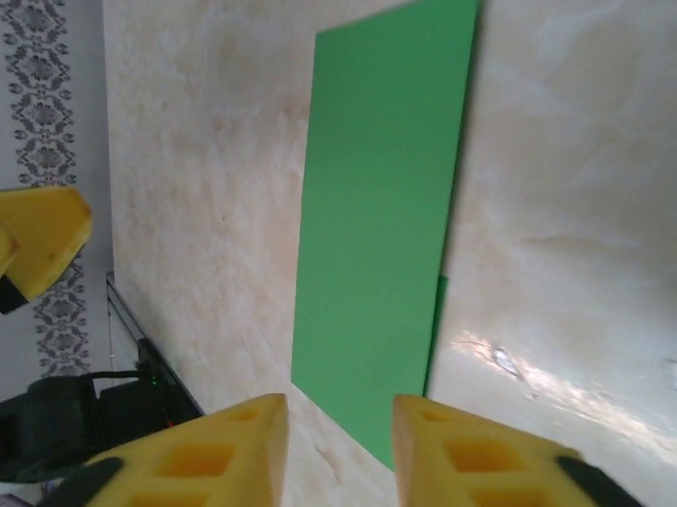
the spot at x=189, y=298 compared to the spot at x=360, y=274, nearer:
The spot at x=360, y=274
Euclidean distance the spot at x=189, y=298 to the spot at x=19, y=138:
40cm
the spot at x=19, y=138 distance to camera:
56cm
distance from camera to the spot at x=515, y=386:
15cm
